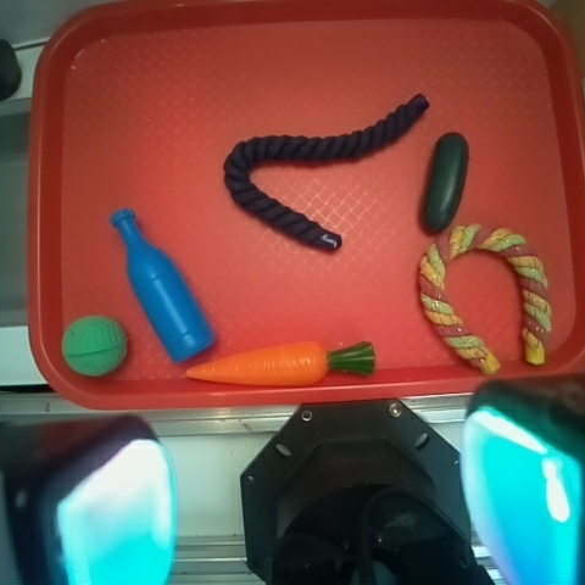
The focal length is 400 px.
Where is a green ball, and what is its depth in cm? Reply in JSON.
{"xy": [94, 345], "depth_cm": 25.0}
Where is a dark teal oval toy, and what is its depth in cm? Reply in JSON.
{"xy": [446, 180], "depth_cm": 25.4}
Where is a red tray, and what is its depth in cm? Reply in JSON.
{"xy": [318, 73], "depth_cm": 27.4}
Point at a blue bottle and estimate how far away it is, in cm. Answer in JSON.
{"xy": [163, 289], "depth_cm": 24.9}
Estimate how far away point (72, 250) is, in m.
0.269
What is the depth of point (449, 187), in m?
0.254
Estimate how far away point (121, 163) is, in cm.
27.1
